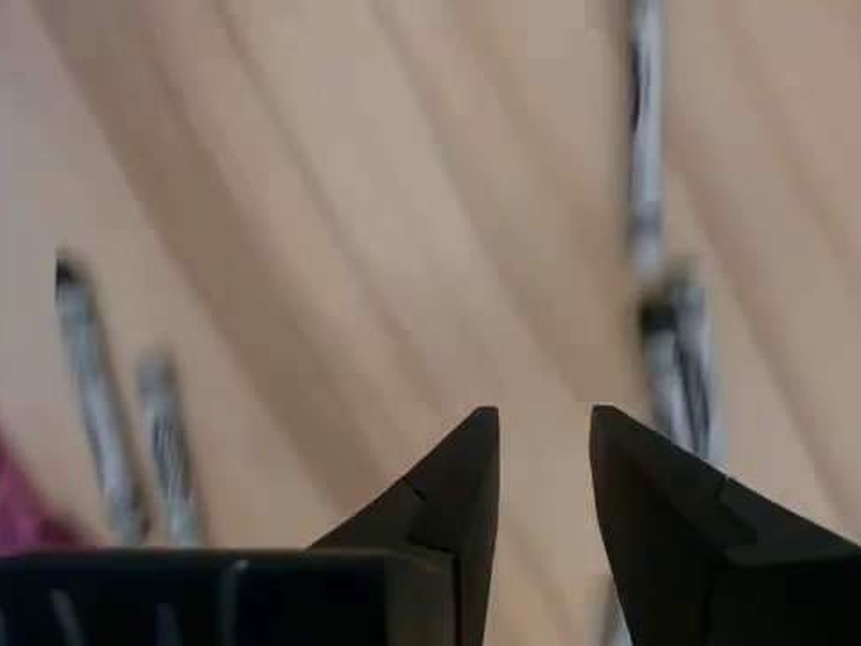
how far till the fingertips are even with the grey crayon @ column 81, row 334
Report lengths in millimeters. Roughly 75 mm.
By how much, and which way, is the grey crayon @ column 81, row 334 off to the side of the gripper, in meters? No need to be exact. 0.14 m left, more or less.
